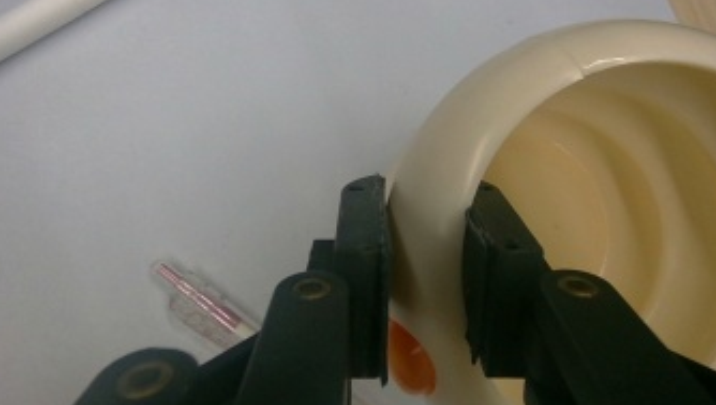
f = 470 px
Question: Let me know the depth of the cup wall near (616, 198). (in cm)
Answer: 17.1

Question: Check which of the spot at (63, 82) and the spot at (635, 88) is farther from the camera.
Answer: spot at (63, 82)

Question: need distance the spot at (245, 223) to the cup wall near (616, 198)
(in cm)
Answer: 14.3

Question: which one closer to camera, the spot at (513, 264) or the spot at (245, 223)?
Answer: spot at (513, 264)

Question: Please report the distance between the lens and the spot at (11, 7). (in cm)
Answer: 18.1

